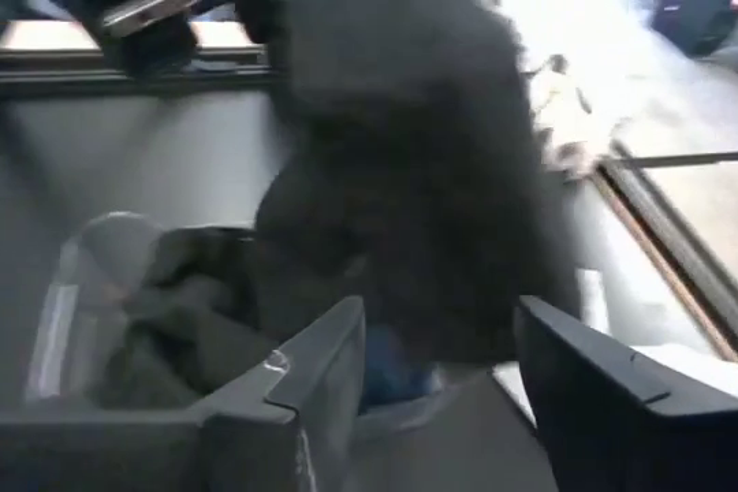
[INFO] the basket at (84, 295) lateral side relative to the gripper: left
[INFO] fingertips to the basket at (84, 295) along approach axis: 15.4 centimetres
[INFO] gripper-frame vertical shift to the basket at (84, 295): down by 7.5 centimetres
